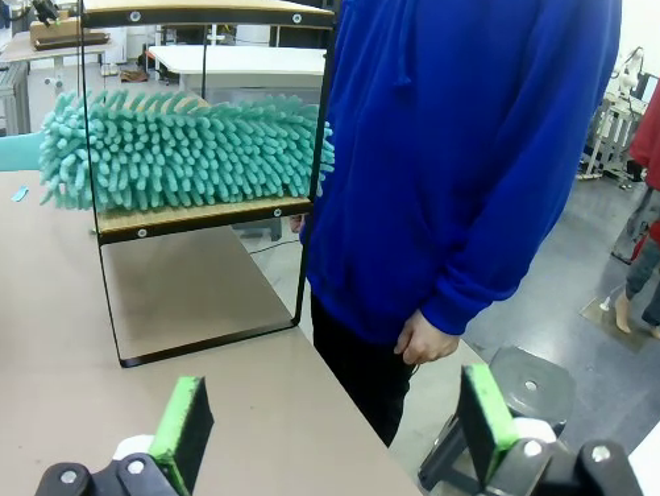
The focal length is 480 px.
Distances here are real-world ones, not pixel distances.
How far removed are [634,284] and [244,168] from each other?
81.31 inches

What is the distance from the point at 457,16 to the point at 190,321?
0.435 metres

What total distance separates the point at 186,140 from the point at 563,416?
1100mm

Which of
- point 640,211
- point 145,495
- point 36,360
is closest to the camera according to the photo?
point 145,495

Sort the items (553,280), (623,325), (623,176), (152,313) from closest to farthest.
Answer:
(152,313) < (623,325) < (553,280) < (623,176)

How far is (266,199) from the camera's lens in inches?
17.81

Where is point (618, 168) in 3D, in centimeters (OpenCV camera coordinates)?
(295.1, -80.6, 417.9)

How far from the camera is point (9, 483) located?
305mm

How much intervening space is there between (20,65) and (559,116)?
105.17 inches

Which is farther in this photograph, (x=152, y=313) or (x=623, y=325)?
(x=623, y=325)

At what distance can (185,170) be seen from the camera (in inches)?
15.54

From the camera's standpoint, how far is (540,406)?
42.09 inches

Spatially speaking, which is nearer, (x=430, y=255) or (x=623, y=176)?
(x=430, y=255)

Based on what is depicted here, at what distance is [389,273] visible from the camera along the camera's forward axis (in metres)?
0.574

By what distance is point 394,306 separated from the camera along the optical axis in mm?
595

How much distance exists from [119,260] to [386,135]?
1.270 feet

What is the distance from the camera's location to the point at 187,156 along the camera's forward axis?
39.4 cm

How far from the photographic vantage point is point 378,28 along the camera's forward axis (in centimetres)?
50.2

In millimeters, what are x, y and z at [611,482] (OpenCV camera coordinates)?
(57, 47, 76)

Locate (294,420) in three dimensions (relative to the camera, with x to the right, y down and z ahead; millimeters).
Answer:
(-33, 164, 431)

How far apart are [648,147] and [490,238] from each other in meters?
1.826

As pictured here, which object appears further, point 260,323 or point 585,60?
point 260,323

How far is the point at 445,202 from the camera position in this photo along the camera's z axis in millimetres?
495
